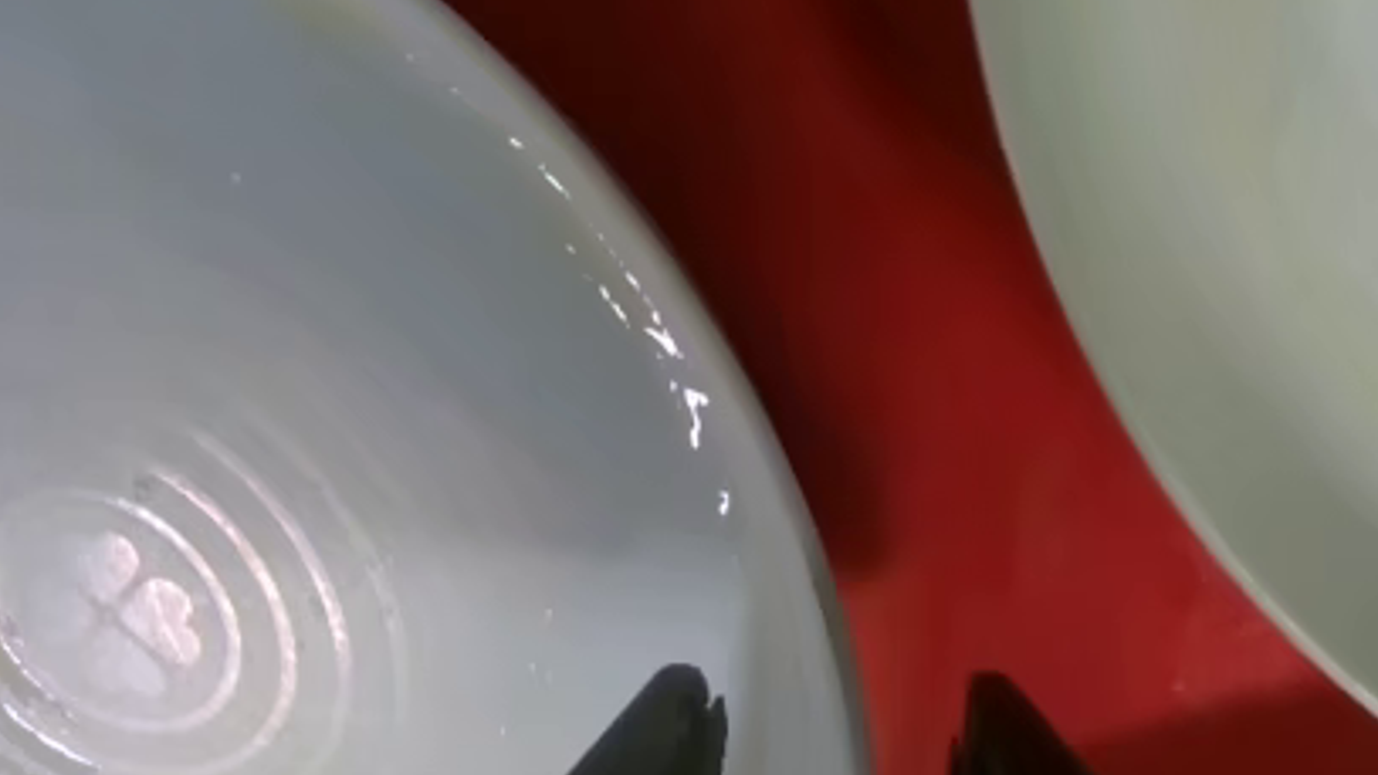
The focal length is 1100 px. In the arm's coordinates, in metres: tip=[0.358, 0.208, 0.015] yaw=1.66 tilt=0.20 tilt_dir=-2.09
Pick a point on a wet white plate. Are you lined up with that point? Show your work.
Wet white plate: pixel (269, 472)
Spot straight below the gripper: (853, 617)
Offset right in the picture ≈ -0.062 m
Offset up in the picture ≈ 0.012 m
Picture right, in the arm's axes = (cos(yaw), sin(yaw)) = (cos(1.66), sin(1.66)) = (-0.089, 0.996)
Picture up, in the arm's axes = (-sin(yaw), cos(yaw)) = (-0.996, -0.089)
Move = offset right * picture right + offset up * picture up = -0.062 * (-0.089, 0.996) + 0.012 * (-0.996, -0.089) = (-0.006, -0.063) m
Goal = tip + move = (0.358, 0.208) + (-0.006, -0.063) = (0.352, 0.145) m
Length of the move = sqrt((-0.006)^2 + (-0.063)^2) = 0.063 m
Lined up (within 0.02 m)? 0.063 >= 0.02, so no
